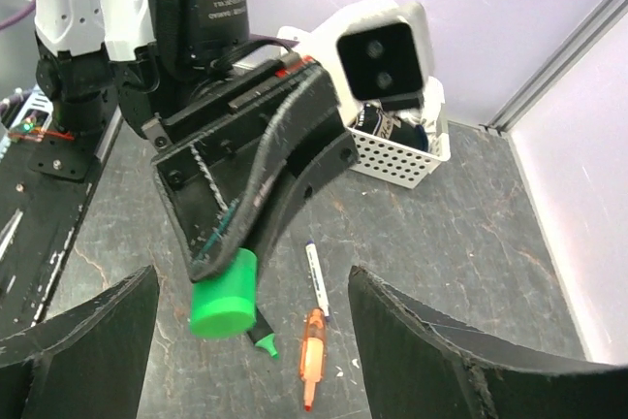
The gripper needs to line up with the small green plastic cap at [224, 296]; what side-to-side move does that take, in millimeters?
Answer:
left: 10
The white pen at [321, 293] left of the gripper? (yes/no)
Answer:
No.
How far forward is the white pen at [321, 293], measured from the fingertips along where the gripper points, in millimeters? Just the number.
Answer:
186
